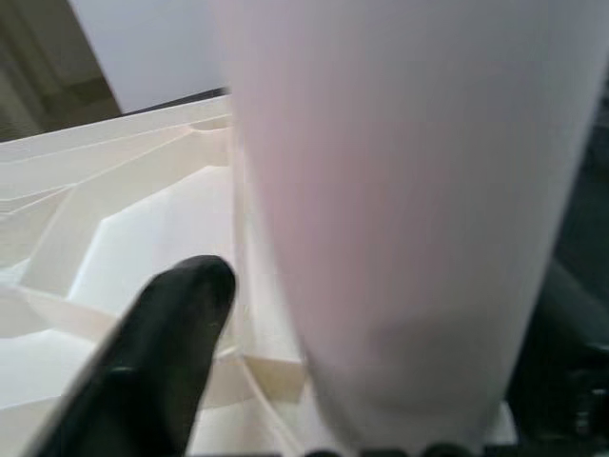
<question>Find the depth of pixel (209, 316). I need it in inches. Roughly is fine. Just the number.</question>
<answer>3</answer>
<question>i need the depth for pixel (163, 295)
I need it in inches. Roughly is fine. Just the number.</question>
<answer>3</answer>
<question>Roughly how far is pixel (163, 295) from pixel (339, 33) in the actual scene (inches)? Roughly is fine. Just the number.</question>
<answer>2</answer>
<question>How far off is pixel (339, 33) from whoever took this picture (inches)? Roughly is fine. Just the number.</question>
<answer>2</answer>
